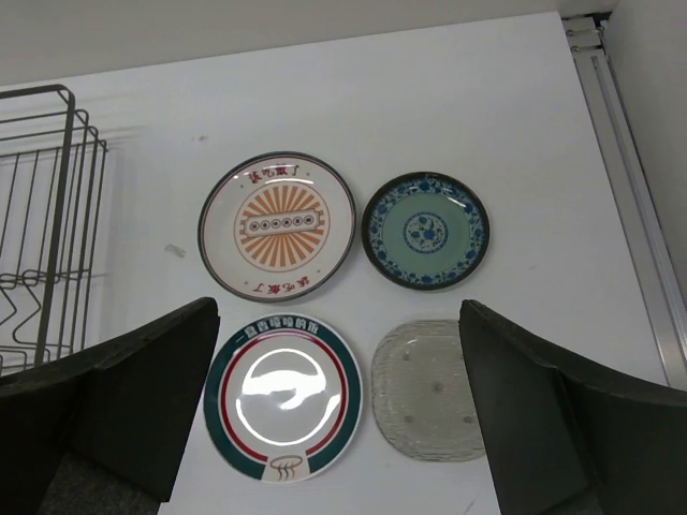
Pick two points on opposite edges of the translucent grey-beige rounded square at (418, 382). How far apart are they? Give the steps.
Actual span ≈ 14.7 cm
Edges: (406, 323), (435, 462)
Span in the image = sqrt((435 - 406)^2 + (462 - 323)^2) = 142 px
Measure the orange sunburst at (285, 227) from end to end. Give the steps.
Actual span ≈ 11.8 cm
Edges: (236, 227), (327, 227)
Span in the image = 327 - 236 = 91 px
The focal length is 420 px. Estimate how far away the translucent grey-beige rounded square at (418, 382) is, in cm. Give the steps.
Depth = focal length * actual span / span in the image = 420 * 14.7 / 142 = 43.5 cm
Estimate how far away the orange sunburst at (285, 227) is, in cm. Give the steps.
Depth = focal length * actual span / span in the image = 420 * 11.8 / 91 = 54.5 cm
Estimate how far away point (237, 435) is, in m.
0.461
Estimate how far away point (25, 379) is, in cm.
7.6
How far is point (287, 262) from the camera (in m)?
0.520
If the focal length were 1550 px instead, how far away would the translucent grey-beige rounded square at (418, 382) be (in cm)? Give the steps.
Depth = focal length * actual span / span in the image = 1550 * 14.7 / 142 = 160.5 cm
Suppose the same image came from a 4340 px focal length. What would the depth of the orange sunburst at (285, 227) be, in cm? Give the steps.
Depth = focal length * actual span / span in the image = 4340 * 11.8 / 91 = 562.8 cm
